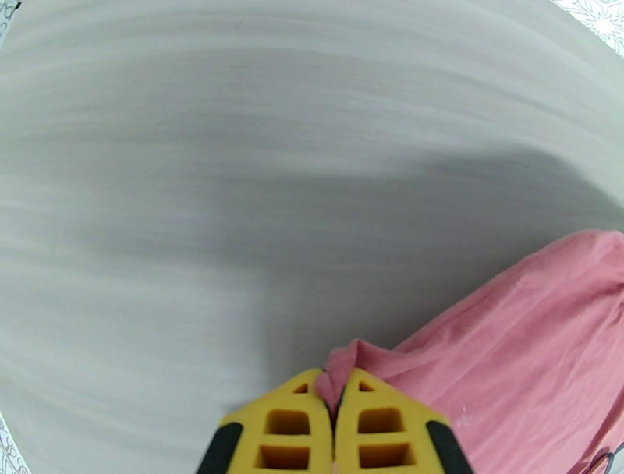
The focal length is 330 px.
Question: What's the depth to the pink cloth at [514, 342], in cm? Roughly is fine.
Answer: It's 15cm away.

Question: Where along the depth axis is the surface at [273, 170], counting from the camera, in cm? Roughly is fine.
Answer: Roughly 13cm from the viewpoint.

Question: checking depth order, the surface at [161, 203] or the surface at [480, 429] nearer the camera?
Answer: That would be the surface at [161, 203].

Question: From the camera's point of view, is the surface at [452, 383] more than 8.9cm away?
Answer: Yes.

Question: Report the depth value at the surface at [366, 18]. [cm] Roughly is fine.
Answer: That's 14cm.

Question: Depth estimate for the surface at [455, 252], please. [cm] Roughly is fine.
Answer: Its depth is about 15cm.

